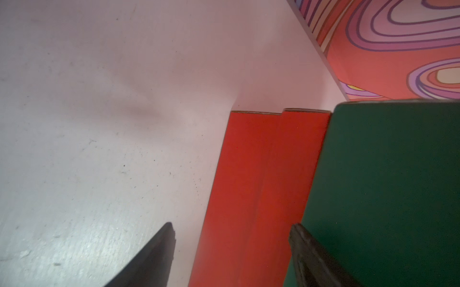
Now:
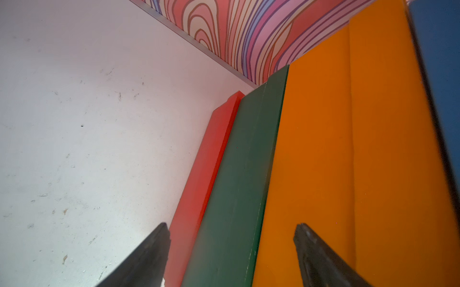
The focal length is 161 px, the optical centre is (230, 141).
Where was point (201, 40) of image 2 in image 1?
out of view
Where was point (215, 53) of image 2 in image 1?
out of view
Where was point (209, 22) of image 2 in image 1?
out of view
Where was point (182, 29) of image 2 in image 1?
out of view
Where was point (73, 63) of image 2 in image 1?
out of view
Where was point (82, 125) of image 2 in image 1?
out of view
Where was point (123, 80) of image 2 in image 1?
out of view
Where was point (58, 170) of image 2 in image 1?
out of view
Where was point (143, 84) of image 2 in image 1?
out of view
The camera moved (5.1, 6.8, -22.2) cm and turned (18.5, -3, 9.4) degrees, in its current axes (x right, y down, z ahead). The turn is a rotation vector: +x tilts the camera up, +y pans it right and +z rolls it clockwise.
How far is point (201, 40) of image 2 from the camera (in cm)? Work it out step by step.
Same point in image 1: out of view, so can't triangulate
Depth ≈ 46.4 cm
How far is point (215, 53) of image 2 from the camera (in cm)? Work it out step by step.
Same point in image 1: out of view, so can't triangulate
Depth ≈ 49.6 cm
